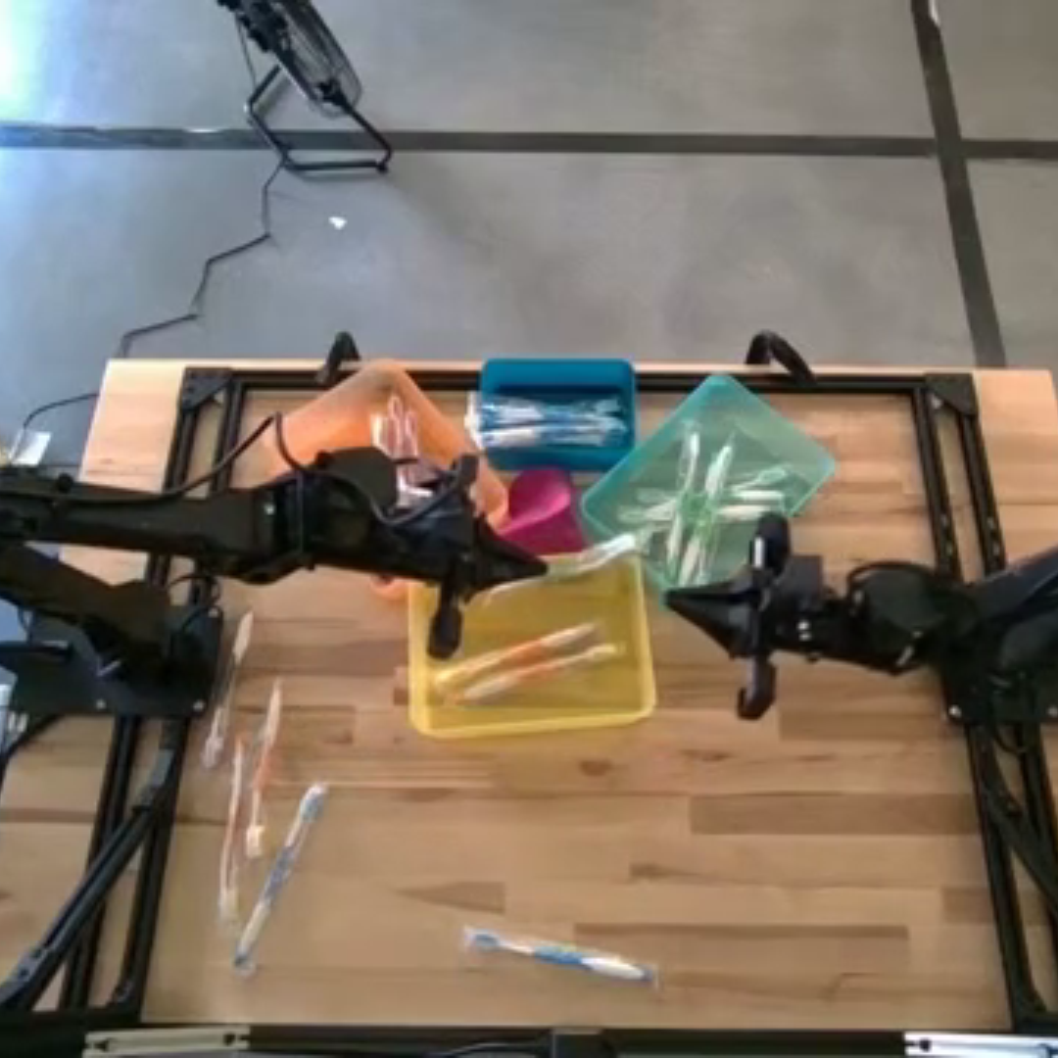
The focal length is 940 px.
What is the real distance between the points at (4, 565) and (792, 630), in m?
0.66
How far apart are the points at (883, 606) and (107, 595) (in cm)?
69.5
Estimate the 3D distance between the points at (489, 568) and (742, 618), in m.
0.22
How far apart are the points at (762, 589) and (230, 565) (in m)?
0.46
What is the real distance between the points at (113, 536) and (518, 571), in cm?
33.1
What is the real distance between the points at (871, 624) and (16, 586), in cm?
71.0
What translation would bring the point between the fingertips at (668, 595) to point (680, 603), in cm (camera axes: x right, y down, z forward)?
1.0, 0.7, -0.8
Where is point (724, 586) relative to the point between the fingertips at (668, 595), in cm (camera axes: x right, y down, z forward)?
4.9, -0.8, -0.4
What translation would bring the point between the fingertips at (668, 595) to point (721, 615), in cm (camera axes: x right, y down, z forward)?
4.4, 1.7, -2.0
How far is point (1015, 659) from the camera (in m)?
0.90
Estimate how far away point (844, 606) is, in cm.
82.2
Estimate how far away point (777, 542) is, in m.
0.85
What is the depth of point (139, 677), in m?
0.95
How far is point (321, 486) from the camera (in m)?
0.72
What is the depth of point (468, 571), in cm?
81.4
